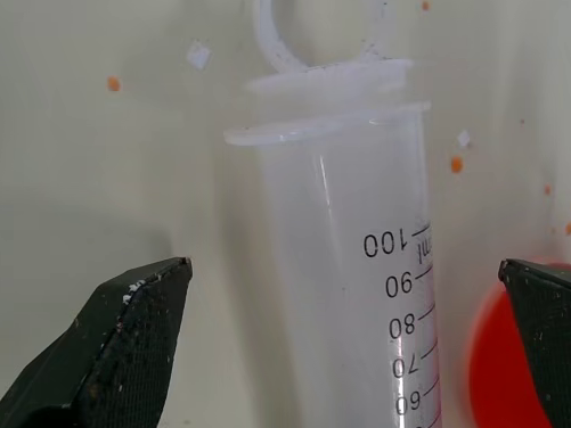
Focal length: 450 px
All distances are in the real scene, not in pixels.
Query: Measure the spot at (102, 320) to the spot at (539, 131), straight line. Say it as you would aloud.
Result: Sixteen centimetres
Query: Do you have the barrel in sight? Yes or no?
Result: Yes
